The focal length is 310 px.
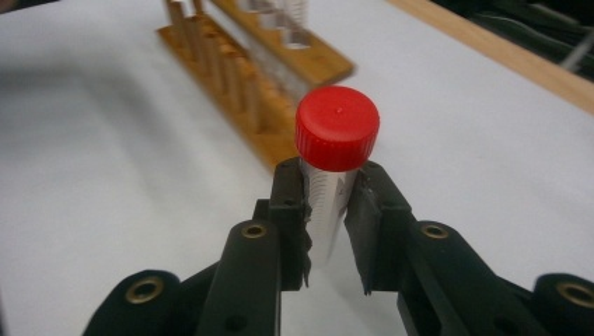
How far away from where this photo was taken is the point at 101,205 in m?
0.230

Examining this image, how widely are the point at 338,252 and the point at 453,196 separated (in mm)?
110

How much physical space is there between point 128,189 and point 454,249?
0.241 metres

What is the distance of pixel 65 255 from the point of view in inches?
8.10

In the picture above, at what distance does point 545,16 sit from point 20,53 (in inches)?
88.72

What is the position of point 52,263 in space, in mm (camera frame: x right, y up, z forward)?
(-163, -64, 202)

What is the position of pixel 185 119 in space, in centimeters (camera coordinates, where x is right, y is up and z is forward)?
(-10.4, 4.5, 28.7)

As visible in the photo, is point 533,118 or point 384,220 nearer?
point 384,220

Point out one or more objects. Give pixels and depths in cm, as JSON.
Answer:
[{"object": "tube", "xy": [329, 203], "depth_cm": 8.6}]

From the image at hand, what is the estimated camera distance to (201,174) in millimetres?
251

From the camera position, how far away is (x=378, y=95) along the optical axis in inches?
12.51

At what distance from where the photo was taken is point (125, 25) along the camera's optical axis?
1.229ft

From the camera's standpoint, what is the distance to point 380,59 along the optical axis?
354 mm

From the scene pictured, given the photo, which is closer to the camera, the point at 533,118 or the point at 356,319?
the point at 356,319

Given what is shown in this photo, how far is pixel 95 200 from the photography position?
0.759 feet

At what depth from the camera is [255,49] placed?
26.9 centimetres

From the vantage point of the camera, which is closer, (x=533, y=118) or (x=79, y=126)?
(x=79, y=126)

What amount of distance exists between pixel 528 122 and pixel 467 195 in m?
0.126
